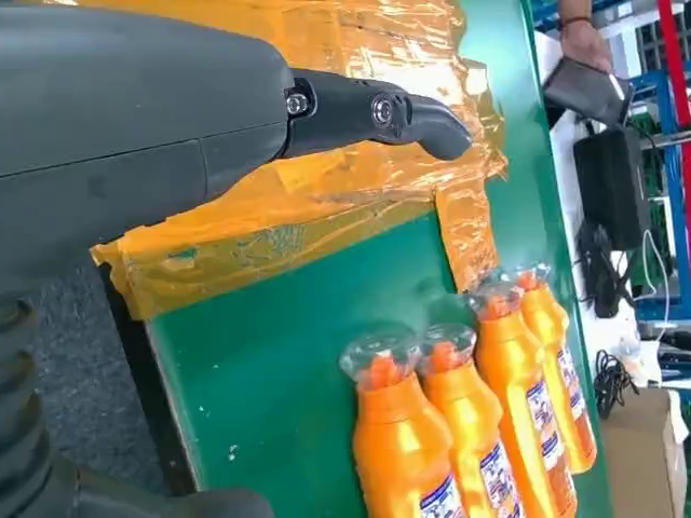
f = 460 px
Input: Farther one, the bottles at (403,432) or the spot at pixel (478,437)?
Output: The spot at pixel (478,437) lies farther out.
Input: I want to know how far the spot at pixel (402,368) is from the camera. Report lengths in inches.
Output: Looks like 14 in.
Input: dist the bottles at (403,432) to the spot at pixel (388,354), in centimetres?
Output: ~6 cm
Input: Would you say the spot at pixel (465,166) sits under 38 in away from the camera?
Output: yes
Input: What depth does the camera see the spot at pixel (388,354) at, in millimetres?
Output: It's about 352 mm away.
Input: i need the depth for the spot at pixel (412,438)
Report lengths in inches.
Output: Looks like 13 in.
